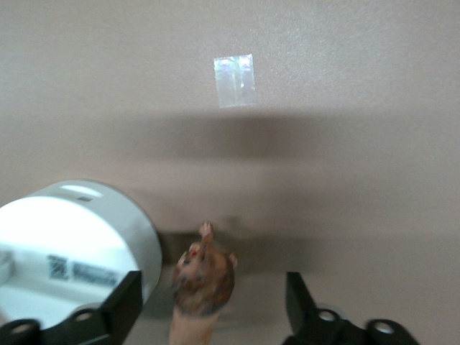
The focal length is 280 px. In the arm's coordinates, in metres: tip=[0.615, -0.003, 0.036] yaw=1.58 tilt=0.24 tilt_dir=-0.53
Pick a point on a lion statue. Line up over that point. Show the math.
Lion statue: pixel (204, 288)
Spot straight below the gripper: (214, 280)
Gap right in the picture: about -0.001 m
Gap up in the picture: about 0.010 m, ignoring height (the point only appears below the landing spot because of the viewpoint)
Picture right, in the arm's axes = (cos(yaw), sin(yaw)) = (cos(1.58), sin(1.58)) = (-0.009, 1.000)
Picture up, in the arm's axes = (-sin(yaw), cos(yaw)) = (-1.000, -0.009)
Move = gap right * picture right + gap up * picture up = -0.001 * (-0.009, 1.000) + 0.010 * (-1.000, -0.009) = (-0.010, -0.001) m
Target = tip + move = (0.615, -0.003) + (-0.010, -0.001) = (0.605, -0.004) m
Distance to move = sqrt((-0.010)^2 + (-0.001)^2) = 0.010 m
Lined up already (within 0.02 m)? 0.010 < 0.02, so yes
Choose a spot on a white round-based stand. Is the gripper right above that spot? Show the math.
White round-based stand: pixel (75, 248)
Spot straight below the gripper: (214, 280)
Gap right in the picture: about -0.097 m
Gap up in the picture: about 0.009 m
Picture right, in the arm's axes = (cos(yaw), sin(yaw)) = (cos(1.58), sin(1.58)) = (-0.009, 1.000)
Picture up, in the arm's axes = (-sin(yaw), cos(yaw)) = (-1.000, -0.009)
Move = gap right * picture right + gap up * picture up = -0.097 * (-0.009, 1.000) + 0.009 * (-1.000, -0.009) = (-0.008, -0.097) m
Target = tip + move = (0.615, -0.003) + (-0.008, -0.097) = (0.607, -0.100) m
Distance to move = sqrt((-0.008)^2 + (-0.097)^2) = 0.097 m
Lined up (within 0.02 m)? 0.097 >= 0.02, so no
